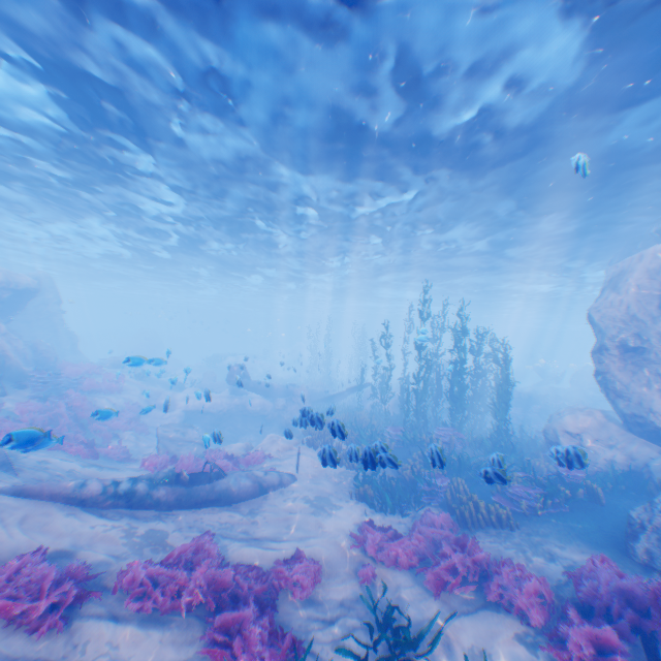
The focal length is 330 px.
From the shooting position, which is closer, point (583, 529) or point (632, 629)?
point (632, 629)

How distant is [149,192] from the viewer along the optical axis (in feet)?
58.1

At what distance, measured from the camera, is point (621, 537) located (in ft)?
26.7

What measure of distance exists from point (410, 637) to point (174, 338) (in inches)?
2516

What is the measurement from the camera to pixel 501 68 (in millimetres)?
8672

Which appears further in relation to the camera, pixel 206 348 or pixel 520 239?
pixel 206 348

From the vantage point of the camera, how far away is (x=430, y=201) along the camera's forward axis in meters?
16.6

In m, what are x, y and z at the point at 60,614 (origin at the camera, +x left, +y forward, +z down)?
(4.21, 5.15, 4.42)

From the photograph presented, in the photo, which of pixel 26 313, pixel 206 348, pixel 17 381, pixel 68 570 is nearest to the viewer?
pixel 68 570

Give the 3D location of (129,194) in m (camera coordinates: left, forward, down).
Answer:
(11.03, 18.14, -7.45)

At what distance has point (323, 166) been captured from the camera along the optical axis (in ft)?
45.9

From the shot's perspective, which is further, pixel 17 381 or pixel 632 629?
pixel 17 381

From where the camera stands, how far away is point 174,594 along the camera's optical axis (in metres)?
5.94

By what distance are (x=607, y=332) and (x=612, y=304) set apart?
1.66 m

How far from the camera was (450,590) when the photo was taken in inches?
272

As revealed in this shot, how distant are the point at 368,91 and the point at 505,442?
14546 mm

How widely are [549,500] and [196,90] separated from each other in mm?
16258

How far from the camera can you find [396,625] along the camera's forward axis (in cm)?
582

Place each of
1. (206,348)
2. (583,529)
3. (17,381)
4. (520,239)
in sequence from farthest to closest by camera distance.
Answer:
(206,348) → (520,239) → (17,381) → (583,529)

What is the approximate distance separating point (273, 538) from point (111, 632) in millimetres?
4244

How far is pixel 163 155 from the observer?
14.0m

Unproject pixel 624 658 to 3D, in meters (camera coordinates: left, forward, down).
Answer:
(-4.37, 4.91, 4.87)

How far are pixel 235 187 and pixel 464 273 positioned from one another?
72.6 feet
